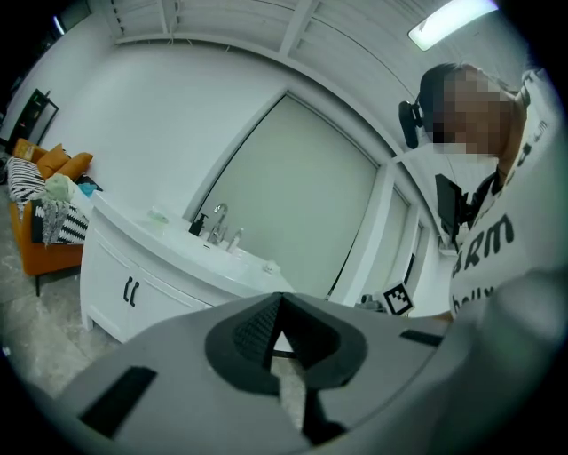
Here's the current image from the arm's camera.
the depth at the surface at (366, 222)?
approximately 143.2 centimeters
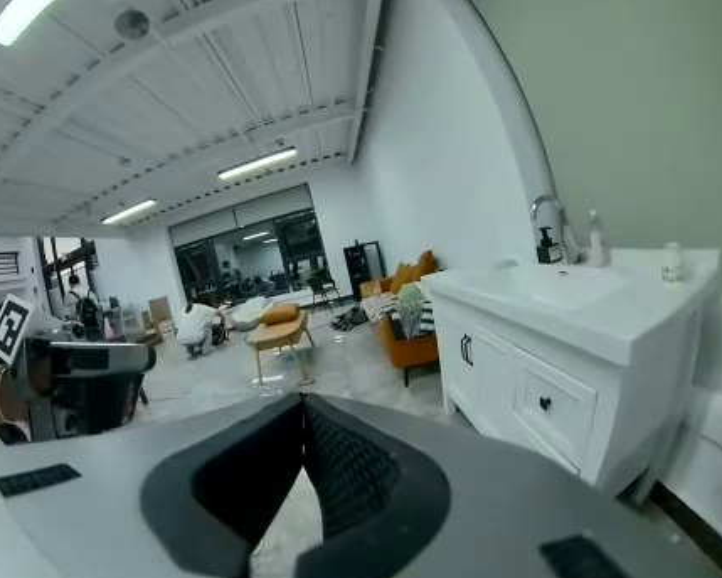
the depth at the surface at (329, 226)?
approximately 450.2 centimeters
